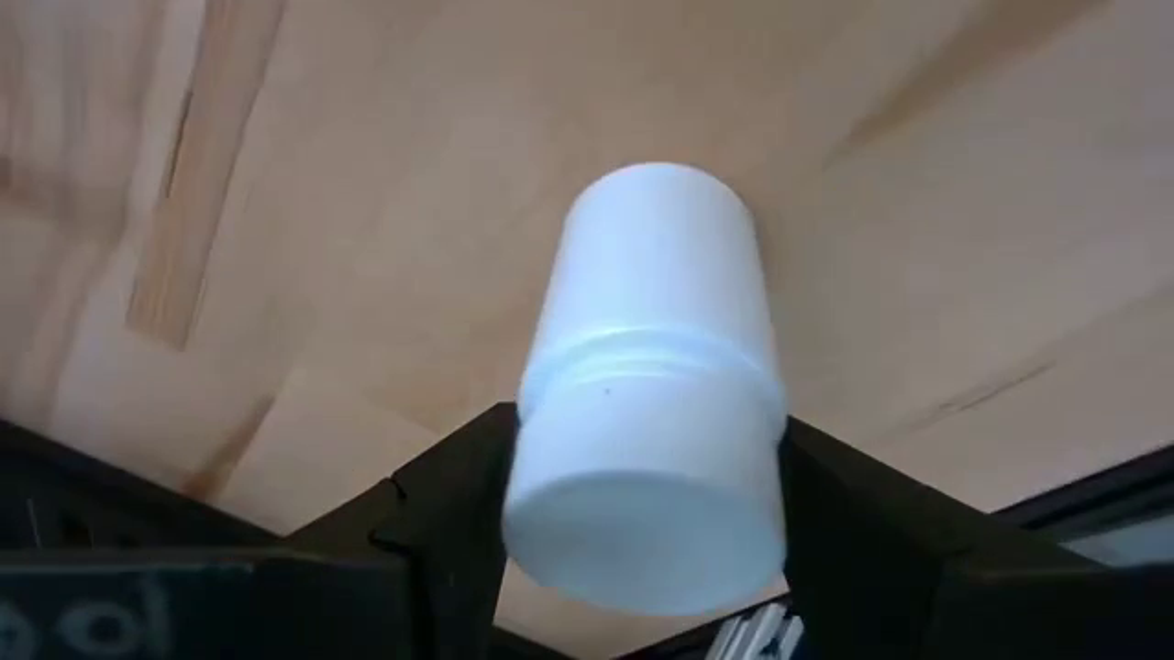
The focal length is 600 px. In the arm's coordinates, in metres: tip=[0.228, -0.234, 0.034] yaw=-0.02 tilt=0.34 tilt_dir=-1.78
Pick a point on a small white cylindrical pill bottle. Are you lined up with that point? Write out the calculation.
Small white cylindrical pill bottle: at (641, 457)
Going straight down, the gripper lands at: (646, 438)
Error right in the picture ≈ -0.003 m
Error up in the picture ≈ 0.027 m, ignoring height (the point only appears below the landing spot because of the viewpoint)
Picture right, in the arm's axes = (cos(yaw), sin(yaw)) = (cos(-0.02), sin(-0.02)) = (1.000, -0.020)
Picture up, in the arm's axes = (-sin(yaw), cos(yaw)) = (0.020, 1.000)
Move = error right · picture right + error up · picture up = -0.003 · (1.000, -0.020) + 0.027 · (0.020, 1.000) = (-0.002, 0.027) m
Target = tip + move = (0.228, -0.234) + (-0.002, 0.027) = (0.226, -0.207) m
Length of the move = √((-0.002)² + 0.027²) = 0.027 m
Lined up (within 0.02 m)? 0.027 ≥ 0.02, so no
